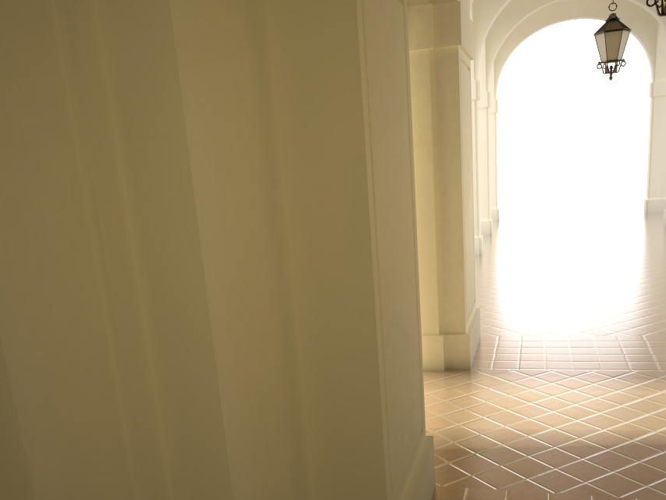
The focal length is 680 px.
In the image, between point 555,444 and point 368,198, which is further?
point 555,444

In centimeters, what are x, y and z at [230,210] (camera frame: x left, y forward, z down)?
(44, 300, -17)

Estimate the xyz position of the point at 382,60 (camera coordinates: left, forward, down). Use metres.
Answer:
(-0.27, 3.95, -1.02)

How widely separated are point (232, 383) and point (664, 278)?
1138 cm

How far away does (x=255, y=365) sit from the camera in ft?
10.4

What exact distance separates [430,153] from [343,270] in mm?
4437

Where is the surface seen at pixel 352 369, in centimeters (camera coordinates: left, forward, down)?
(-11, 368, 65)

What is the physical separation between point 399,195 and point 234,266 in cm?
160

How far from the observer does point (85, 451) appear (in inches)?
96.5

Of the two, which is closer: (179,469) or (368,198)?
(179,469)

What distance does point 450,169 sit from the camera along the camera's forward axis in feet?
25.7

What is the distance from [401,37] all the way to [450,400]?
3.91 metres

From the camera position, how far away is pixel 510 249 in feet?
56.8

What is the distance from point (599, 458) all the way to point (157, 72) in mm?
4625

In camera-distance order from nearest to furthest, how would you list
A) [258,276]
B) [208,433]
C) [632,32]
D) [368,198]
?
[208,433], [258,276], [368,198], [632,32]

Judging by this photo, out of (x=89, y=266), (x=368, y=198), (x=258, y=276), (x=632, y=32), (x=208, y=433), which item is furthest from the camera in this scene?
(x=632, y=32)

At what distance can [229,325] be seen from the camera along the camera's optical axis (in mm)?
2921

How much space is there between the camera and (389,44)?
4127 millimetres

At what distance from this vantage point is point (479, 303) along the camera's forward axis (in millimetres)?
11518

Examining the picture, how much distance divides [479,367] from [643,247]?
969 cm

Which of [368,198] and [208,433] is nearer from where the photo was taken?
[208,433]

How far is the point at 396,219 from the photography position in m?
4.19

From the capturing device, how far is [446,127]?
7792 millimetres
